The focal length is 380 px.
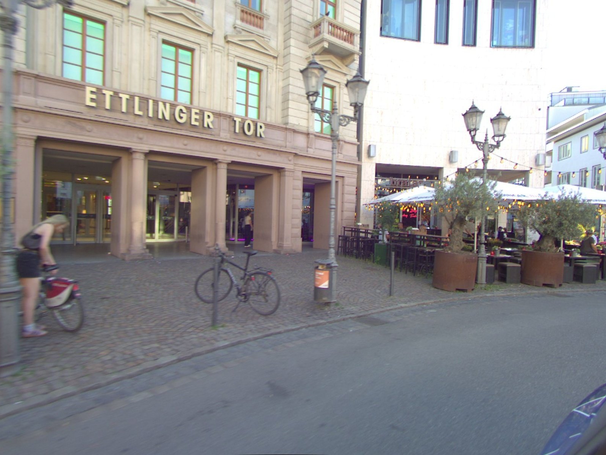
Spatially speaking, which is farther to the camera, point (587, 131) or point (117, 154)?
point (587, 131)

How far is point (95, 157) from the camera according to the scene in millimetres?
11964

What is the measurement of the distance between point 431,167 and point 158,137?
14.5 metres

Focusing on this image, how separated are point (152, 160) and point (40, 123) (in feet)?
11.4

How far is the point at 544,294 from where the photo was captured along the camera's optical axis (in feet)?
30.6

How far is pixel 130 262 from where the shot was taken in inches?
419

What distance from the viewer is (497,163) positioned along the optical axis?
19612 millimetres

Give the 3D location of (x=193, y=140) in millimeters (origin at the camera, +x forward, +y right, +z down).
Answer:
(12365, -3655, -2805)

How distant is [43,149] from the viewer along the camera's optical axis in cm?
1055

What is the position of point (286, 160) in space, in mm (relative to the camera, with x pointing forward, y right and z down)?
(14732, -673, -2530)

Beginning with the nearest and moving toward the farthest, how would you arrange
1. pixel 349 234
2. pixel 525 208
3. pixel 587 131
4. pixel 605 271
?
pixel 525 208 < pixel 605 271 < pixel 349 234 < pixel 587 131

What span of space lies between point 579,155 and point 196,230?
137 feet

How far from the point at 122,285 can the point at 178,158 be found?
596 cm

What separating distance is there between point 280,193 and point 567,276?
31.5 ft

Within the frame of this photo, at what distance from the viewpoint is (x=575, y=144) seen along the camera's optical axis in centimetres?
4036

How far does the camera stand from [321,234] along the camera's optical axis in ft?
59.3

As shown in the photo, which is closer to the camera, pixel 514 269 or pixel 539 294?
pixel 539 294

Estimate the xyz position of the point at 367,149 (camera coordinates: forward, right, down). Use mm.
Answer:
(18358, 3119, -3619)

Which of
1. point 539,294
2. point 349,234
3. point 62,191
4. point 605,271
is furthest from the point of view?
point 62,191

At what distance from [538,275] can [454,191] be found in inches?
148

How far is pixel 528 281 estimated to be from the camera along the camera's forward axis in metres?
10.7

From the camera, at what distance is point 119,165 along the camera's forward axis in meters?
11.7

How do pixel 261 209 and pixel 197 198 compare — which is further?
pixel 261 209
